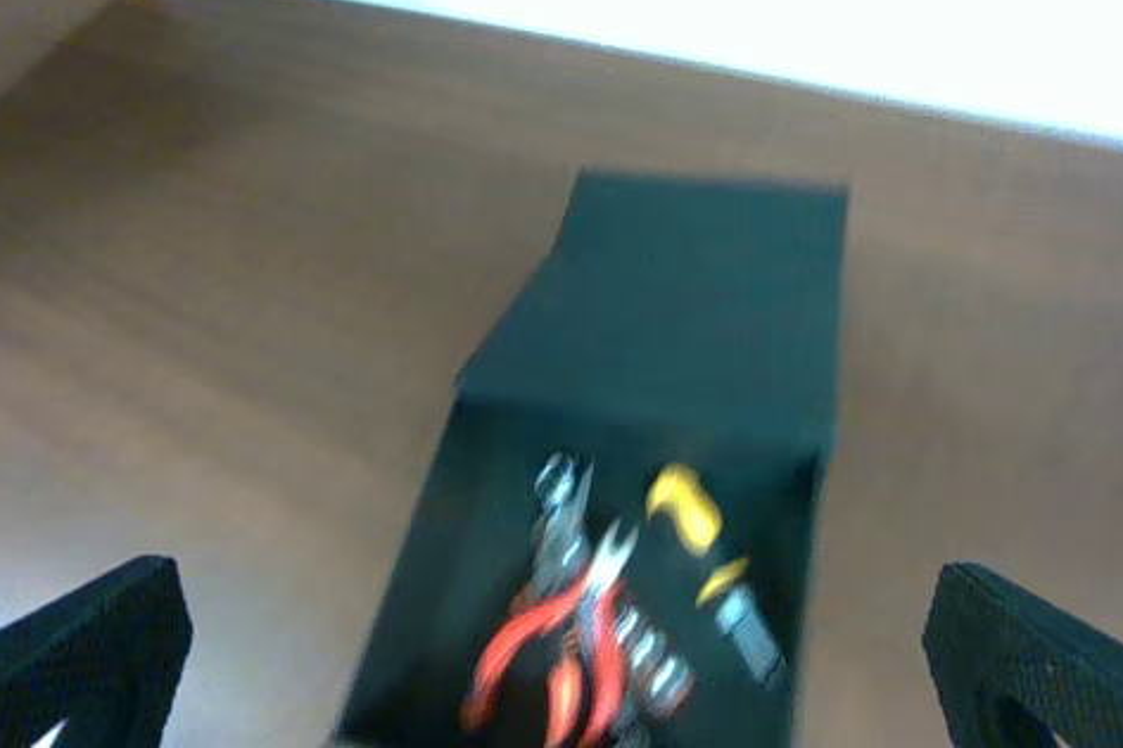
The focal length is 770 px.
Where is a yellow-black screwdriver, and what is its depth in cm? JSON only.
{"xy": [675, 497], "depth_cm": 41.9}
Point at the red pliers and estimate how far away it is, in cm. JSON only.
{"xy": [587, 601], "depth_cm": 39.4}
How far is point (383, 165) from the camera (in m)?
0.663
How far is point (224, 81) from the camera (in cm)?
77.7
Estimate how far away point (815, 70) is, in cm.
61.9
